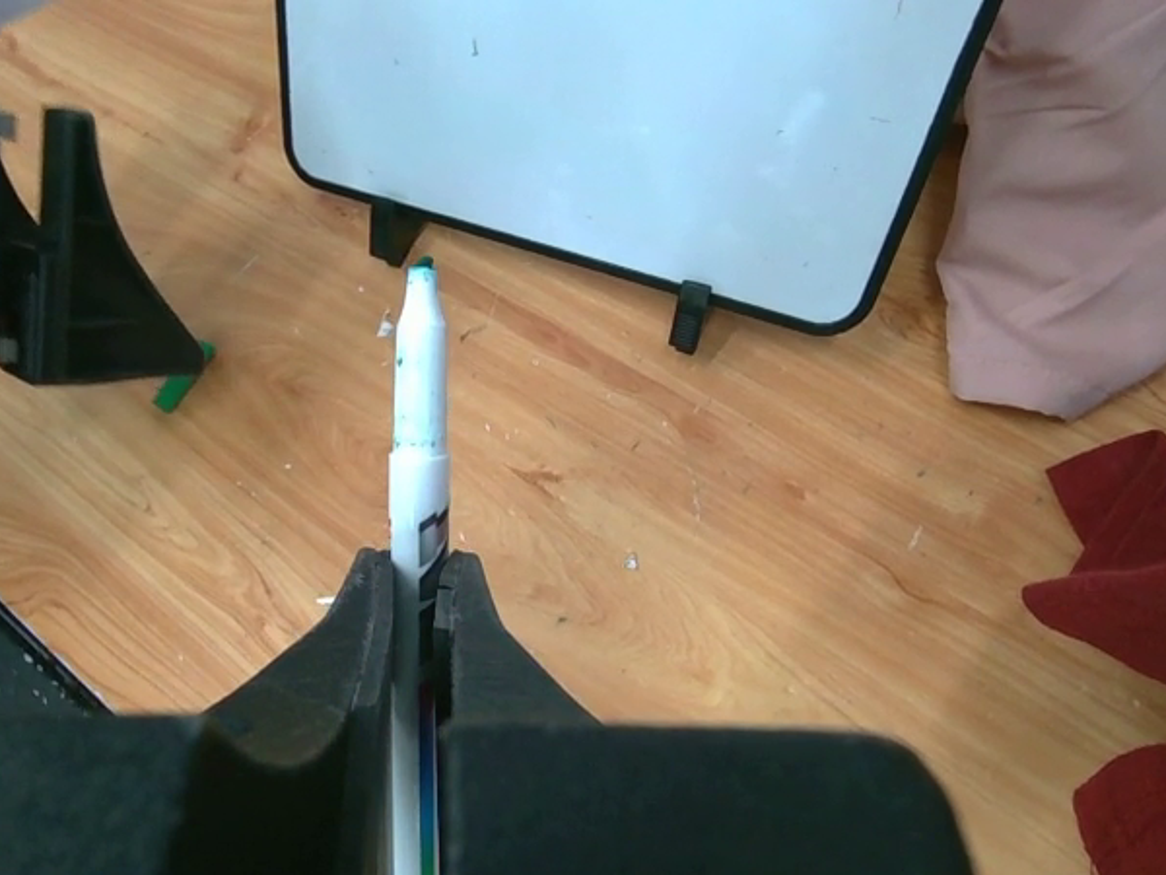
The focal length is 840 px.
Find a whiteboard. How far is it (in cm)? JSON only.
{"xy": [683, 140], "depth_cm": 34.0}
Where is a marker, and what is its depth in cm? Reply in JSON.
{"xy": [418, 461], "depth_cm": 13.1}
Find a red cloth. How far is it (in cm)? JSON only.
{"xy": [1157, 846], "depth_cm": 27.9}
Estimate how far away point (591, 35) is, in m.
0.335
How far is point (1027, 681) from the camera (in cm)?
31.9
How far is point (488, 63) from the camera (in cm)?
36.1
